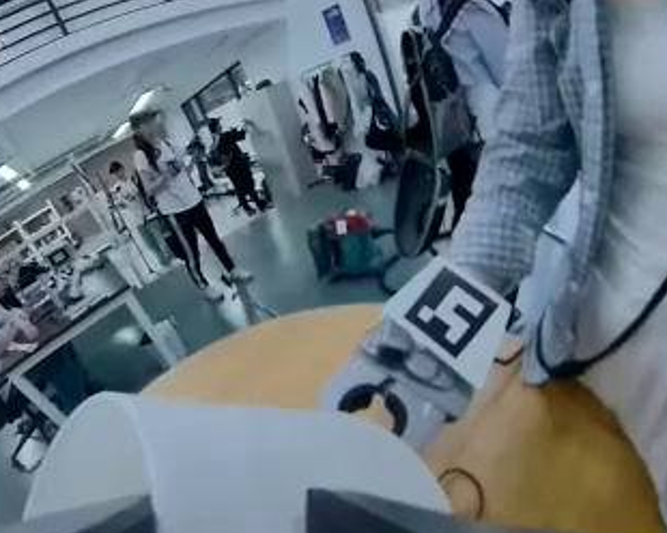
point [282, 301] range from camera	224.8 centimetres.
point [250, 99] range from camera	421.8 centimetres.
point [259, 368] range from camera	62.7 centimetres.
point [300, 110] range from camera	433.5 centimetres.
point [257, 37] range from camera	404.2 centimetres.
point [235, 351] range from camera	69.6 centimetres.
